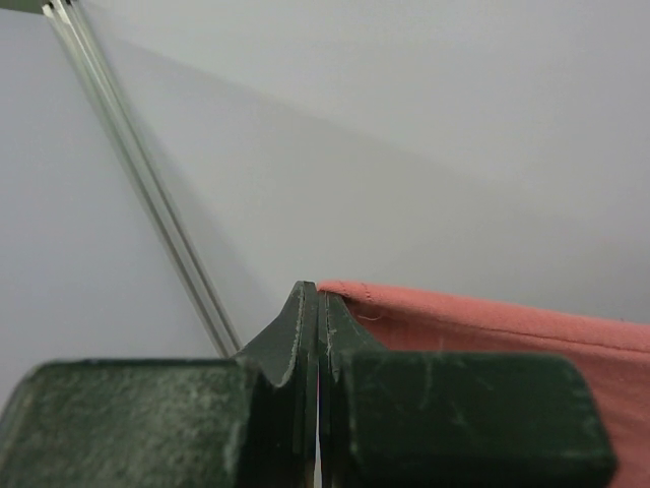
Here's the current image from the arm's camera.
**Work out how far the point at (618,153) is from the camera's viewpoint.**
39.0 cm

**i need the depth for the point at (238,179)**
53.2 cm

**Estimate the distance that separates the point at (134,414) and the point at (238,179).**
52.2 cm

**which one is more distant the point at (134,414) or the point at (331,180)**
the point at (331,180)

